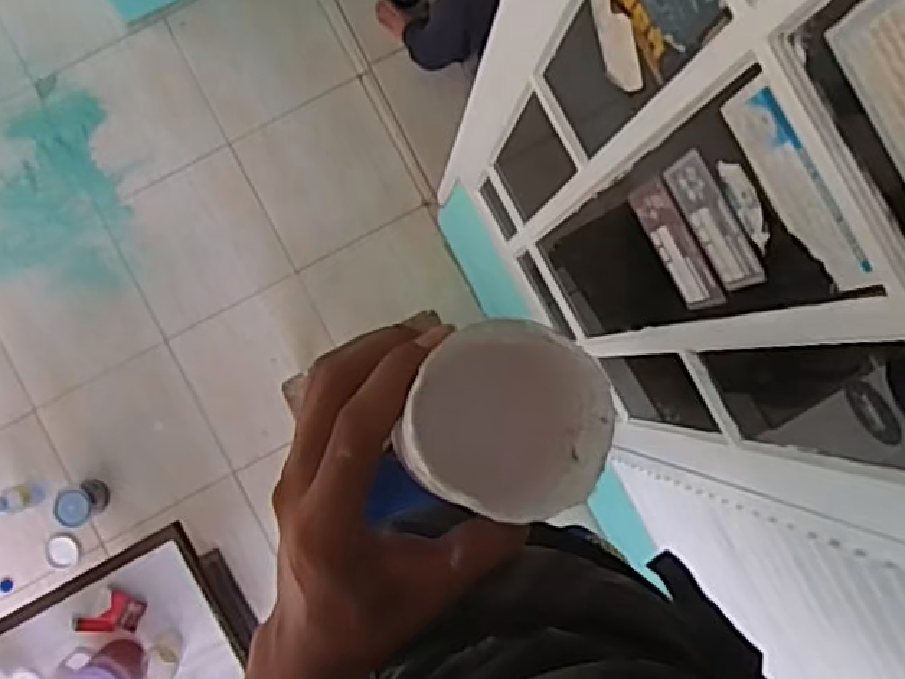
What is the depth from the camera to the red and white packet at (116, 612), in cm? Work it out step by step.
Edge pixels: (75, 618), (141, 618)
Actual size parallel to the image plane ≈ 13.3 cm
Size in the image = 141 − 75 = 66 px
Focal length ≈ 840 px
Depth = focal length × actual size / size in the image = 840 × 13.3 / 66 = 169.3 cm
